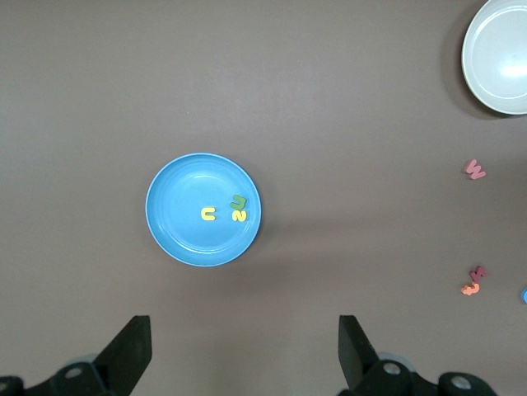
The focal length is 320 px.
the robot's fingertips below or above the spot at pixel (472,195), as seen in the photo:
below
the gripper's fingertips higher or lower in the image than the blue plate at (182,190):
lower
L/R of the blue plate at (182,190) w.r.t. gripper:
left
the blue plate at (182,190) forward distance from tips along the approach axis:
40.1 cm
